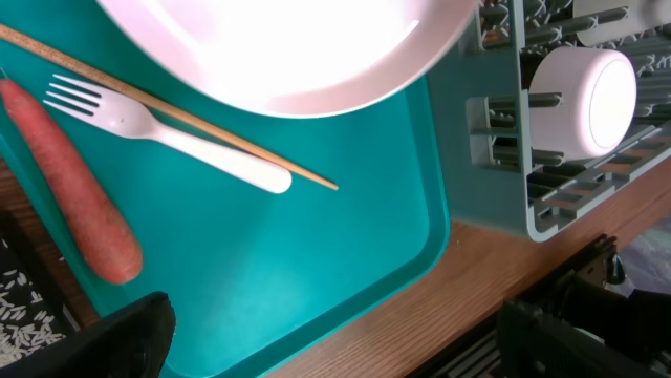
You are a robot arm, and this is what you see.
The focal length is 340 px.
Please report the left/right offset of the chopstick from the gripper. Reply in plain English.
=> The left-right offset of the chopstick with respect to the end effector is 17.4cm to the left.
how much distance between gripper fingers and the teal tray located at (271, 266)
Reply in plain English.
=> The straight-line distance between the gripper tips and the teal tray is 20.0cm.
Side of the carrot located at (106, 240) with respect to the end effector: left or right? Reply in plain English.
=> The carrot lies to the gripper's left.
